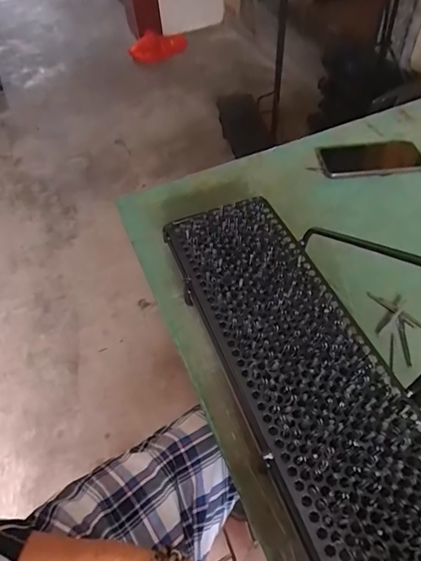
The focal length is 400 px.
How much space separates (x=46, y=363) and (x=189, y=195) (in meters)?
0.806

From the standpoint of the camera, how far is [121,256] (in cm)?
136.2

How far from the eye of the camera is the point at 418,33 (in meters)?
1.283

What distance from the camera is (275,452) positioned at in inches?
13.89

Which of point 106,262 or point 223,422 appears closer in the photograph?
point 223,422

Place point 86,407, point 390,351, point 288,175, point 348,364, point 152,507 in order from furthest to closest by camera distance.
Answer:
point 86,407, point 288,175, point 390,351, point 152,507, point 348,364

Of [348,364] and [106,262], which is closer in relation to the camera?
[348,364]

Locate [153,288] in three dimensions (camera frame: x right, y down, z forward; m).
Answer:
(-0.076, 0.011, 0.535)

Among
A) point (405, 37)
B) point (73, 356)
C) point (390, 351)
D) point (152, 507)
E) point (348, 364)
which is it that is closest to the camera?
point (348, 364)

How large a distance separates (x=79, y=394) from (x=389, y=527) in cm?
97.5

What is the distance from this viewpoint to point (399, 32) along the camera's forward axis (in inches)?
52.08

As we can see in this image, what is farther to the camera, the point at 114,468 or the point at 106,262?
the point at 106,262

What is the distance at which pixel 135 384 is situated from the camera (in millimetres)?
1106

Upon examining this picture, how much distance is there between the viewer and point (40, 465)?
3.314 ft

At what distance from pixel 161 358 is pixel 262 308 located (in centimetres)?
75.2

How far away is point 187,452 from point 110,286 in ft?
2.969

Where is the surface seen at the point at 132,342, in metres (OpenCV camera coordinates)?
(-0.234, 0.187, 1.210)

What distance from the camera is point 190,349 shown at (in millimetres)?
497

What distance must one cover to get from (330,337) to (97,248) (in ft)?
3.812

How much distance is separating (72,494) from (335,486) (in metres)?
0.291

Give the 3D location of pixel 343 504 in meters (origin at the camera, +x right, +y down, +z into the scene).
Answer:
(0.105, 0.178, 0.324)

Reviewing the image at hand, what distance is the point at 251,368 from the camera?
1.304ft

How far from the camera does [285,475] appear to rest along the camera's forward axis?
1.122ft
